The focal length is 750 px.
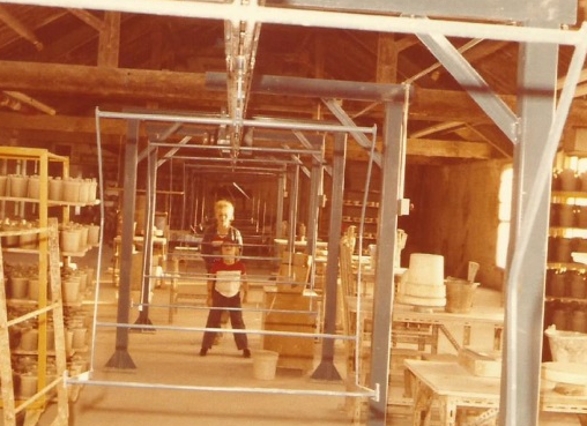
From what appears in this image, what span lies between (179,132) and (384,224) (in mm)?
3378

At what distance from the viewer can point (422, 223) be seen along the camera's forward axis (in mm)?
21427

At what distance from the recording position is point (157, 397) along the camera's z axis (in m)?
6.63

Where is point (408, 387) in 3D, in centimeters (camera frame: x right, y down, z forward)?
(99, 150, 643)

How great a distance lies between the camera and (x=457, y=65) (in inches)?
104

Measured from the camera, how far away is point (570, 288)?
8538 millimetres

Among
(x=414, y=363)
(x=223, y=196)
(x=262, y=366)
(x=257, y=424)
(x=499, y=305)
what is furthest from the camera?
(x=223, y=196)

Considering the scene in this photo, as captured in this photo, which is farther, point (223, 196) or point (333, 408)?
point (223, 196)

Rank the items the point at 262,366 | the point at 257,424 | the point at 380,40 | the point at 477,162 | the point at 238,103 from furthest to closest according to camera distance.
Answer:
the point at 477,162, the point at 380,40, the point at 262,366, the point at 257,424, the point at 238,103

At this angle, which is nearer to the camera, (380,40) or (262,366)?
(262,366)

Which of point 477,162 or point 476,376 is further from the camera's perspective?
point 477,162

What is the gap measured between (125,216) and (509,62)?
5.51 m

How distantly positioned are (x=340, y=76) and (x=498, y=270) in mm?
5021

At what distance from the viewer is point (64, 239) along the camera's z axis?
6.59 metres

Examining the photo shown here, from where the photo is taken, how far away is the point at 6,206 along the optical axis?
19194mm

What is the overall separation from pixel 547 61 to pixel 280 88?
219 centimetres

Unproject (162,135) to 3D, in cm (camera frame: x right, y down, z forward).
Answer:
(-129, -76, 736)

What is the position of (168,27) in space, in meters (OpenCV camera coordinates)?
(-2.23, -3.31, 13.37)

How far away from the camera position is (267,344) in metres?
7.98

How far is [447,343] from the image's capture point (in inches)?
396

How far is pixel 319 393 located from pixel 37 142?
61.0 ft

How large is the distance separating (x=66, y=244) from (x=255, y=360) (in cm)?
222

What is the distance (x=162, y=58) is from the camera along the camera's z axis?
14.1 metres
